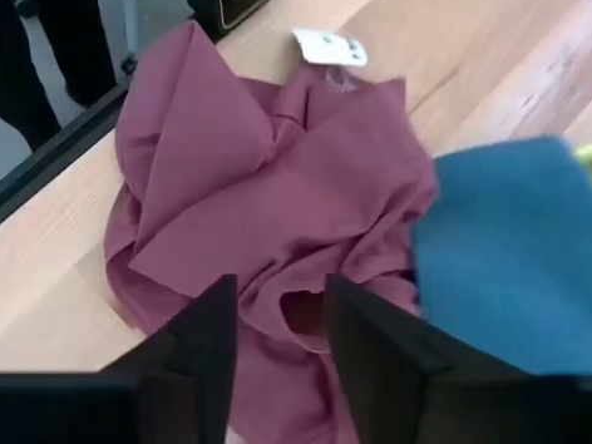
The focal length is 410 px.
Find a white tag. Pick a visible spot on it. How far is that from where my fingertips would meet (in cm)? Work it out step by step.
Where the fingertips would meet: at (279, 289), depth ≈ 10.9 cm
White tag: at (329, 47), depth ≈ 21.4 cm
Forward = object depth - fingertip depth = 21.4 - 10.9 = 10.5 cm
Right of the fingertips ≈ 3.7 cm
Down from the fingertips ≈ -11.1 cm
Distance = √(forward² + right² + down²) = √(10.5² + 3.7² + (-11.1)²) = 15.7 cm
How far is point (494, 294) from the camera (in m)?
0.17
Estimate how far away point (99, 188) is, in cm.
21.7
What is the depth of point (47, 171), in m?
0.22
